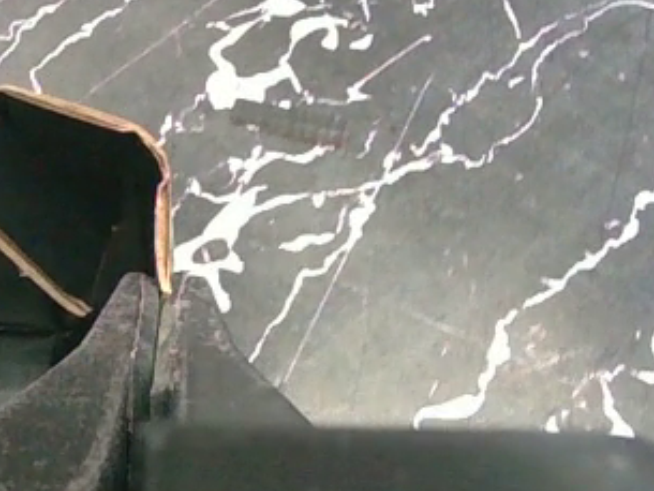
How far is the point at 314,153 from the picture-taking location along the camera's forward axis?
23.2 centimetres

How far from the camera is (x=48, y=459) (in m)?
0.075

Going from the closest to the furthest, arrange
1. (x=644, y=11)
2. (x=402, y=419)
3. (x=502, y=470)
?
1. (x=502, y=470)
2. (x=402, y=419)
3. (x=644, y=11)

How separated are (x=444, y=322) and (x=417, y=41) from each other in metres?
0.077

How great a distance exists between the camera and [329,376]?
211 millimetres

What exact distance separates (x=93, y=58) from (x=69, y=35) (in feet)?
0.034

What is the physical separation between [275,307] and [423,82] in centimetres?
7.2

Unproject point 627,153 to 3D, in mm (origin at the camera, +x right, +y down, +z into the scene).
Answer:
(73, -23, 238)

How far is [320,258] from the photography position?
221 mm

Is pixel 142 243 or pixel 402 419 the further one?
pixel 402 419

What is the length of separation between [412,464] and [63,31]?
22.8 centimetres

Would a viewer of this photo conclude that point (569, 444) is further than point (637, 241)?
No

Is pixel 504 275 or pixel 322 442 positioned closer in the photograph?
pixel 322 442

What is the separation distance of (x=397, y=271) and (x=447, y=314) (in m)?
0.015

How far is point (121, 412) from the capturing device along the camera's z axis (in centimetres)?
8.8

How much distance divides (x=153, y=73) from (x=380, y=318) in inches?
3.39

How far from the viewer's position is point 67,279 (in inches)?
6.16

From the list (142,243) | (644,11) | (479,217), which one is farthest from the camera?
(644,11)

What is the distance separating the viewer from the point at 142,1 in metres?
0.247

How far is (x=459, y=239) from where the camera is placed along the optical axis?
0.741 ft

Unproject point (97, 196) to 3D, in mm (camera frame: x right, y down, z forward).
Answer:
(-39, -8, 156)

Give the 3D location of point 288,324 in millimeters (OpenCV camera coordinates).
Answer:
(-9, 18, 214)

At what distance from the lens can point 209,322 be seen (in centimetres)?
12.0
